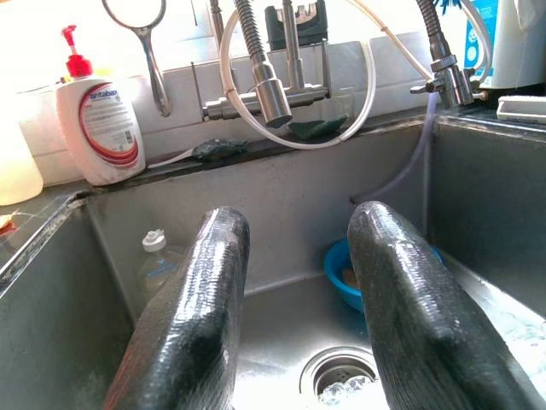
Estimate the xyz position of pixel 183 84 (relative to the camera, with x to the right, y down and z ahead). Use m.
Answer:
(-0.131, -0.168, 0.487)

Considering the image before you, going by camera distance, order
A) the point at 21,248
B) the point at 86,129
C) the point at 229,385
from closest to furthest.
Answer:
1. the point at 229,385
2. the point at 21,248
3. the point at 86,129

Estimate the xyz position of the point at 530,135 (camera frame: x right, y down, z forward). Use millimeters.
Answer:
(286, -73, 374)

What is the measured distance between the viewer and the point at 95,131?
1.378 feet

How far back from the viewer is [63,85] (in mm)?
402

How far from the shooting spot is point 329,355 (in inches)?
16.59

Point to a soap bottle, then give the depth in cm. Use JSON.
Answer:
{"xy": [101, 128], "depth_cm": 42.5}

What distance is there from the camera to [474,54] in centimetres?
49.5

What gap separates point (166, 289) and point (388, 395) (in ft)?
0.18

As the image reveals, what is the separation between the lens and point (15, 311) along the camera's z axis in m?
0.26

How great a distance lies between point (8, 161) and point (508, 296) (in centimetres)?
67.2

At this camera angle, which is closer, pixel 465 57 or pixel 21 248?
pixel 21 248

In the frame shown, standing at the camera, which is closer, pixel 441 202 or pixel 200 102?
pixel 200 102

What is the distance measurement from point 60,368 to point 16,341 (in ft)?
0.21

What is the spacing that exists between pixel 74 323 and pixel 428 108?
542 mm

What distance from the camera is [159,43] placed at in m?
0.48

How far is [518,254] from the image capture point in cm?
41.9

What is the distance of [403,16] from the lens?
54.5cm
